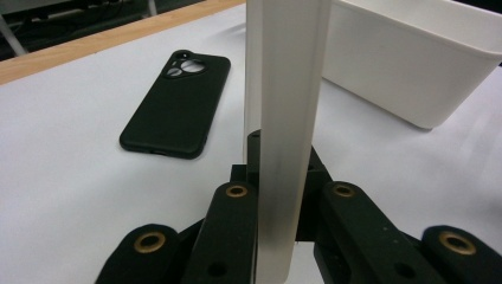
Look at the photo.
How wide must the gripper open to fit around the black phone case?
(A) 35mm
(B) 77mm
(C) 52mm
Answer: (B) 77mm
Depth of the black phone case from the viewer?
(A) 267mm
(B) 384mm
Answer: (A) 267mm
